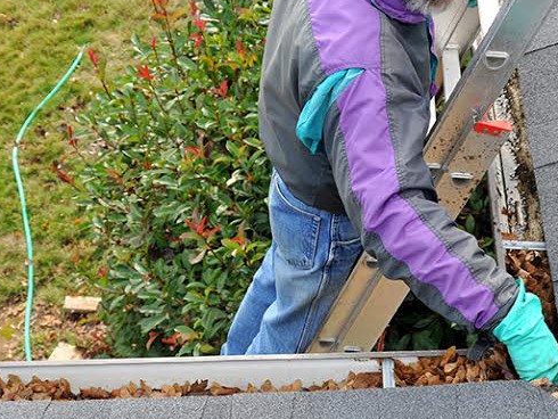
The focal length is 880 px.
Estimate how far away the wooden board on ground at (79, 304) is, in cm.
554.7
